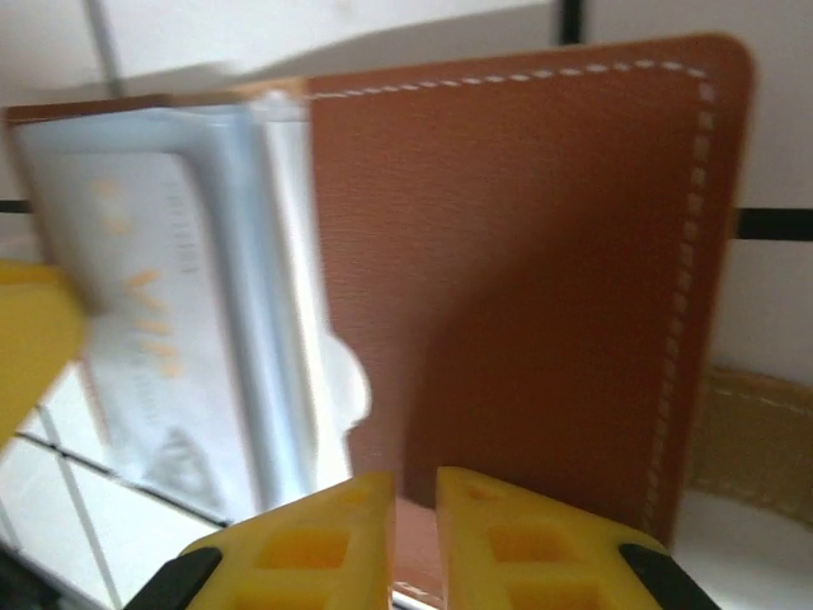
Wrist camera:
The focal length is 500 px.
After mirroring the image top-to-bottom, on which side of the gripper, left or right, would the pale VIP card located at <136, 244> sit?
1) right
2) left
2)
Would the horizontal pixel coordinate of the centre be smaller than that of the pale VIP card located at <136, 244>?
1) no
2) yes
1)
